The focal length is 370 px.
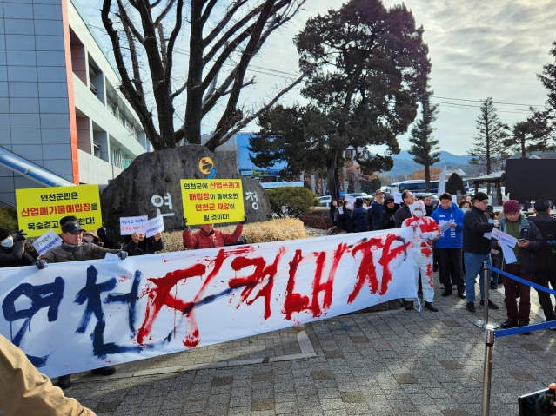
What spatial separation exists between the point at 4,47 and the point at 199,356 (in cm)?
1650

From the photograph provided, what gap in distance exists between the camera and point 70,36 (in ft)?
59.2

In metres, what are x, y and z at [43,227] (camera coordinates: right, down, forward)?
(-3.72, 0.30, 5.92)

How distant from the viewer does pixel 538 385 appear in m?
3.59

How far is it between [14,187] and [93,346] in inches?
557

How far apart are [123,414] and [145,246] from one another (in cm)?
265

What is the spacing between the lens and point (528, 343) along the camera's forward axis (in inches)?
181

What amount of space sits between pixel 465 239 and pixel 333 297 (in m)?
2.60

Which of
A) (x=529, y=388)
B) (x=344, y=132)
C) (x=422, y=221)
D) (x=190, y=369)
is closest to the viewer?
(x=529, y=388)

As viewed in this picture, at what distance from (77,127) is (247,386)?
20.2 m

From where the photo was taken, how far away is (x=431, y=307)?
5.92 meters

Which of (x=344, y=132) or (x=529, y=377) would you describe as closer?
(x=529, y=377)

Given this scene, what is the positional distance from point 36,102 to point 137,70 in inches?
207

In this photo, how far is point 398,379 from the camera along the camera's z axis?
374cm

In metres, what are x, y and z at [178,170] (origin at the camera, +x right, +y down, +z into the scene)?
(-2.40, -0.90, 9.00)

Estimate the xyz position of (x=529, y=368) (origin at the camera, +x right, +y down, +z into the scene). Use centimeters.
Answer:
(265, 169, 391)

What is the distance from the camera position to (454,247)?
6734 mm

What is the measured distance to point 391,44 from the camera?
26022 mm

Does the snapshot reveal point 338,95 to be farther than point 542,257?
Yes

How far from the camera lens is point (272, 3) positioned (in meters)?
10.3

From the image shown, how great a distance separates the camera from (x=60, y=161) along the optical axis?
51.9 feet

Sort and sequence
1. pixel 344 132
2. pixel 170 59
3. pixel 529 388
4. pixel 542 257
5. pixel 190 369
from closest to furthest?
pixel 529 388 < pixel 190 369 < pixel 542 257 < pixel 170 59 < pixel 344 132

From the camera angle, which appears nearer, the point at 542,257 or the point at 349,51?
the point at 542,257
